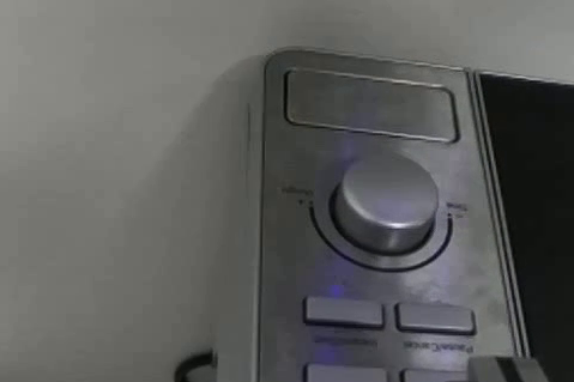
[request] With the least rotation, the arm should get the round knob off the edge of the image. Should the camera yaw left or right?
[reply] left
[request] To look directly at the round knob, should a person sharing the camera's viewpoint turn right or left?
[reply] right
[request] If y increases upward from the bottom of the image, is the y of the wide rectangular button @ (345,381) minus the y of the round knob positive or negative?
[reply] negative
